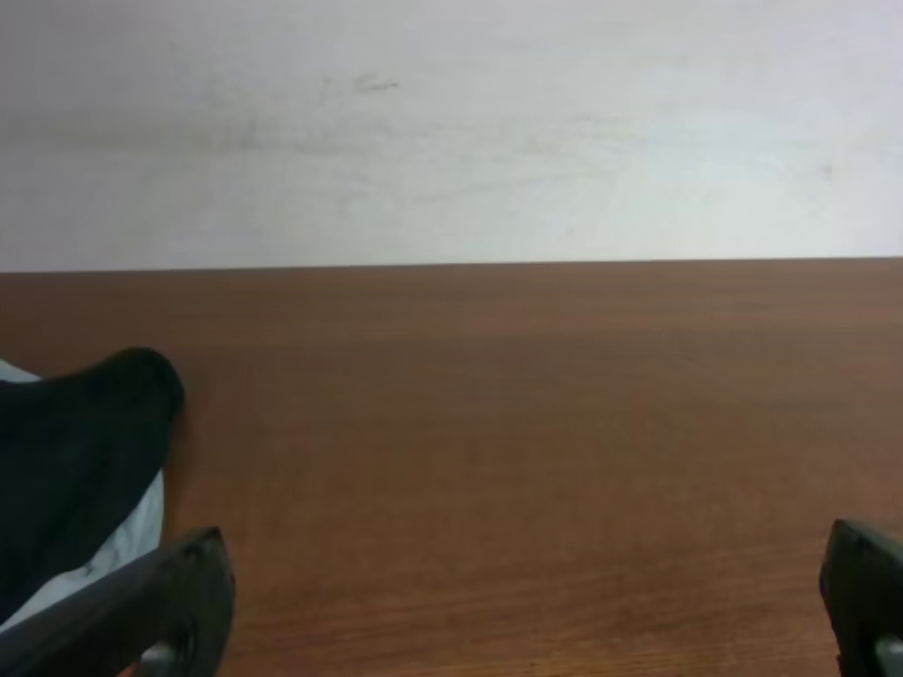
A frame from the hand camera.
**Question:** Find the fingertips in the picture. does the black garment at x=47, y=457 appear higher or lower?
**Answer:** The black garment at x=47, y=457 is higher in the picture.

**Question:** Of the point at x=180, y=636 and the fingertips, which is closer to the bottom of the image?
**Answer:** The point at x=180, y=636 is closer to the bottom edge than the fingertips.

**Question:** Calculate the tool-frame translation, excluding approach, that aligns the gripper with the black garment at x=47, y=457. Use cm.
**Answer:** Move 23.9 cm left and 11.2 cm down.

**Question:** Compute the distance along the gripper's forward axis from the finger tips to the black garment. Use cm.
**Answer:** About 17.1 cm.

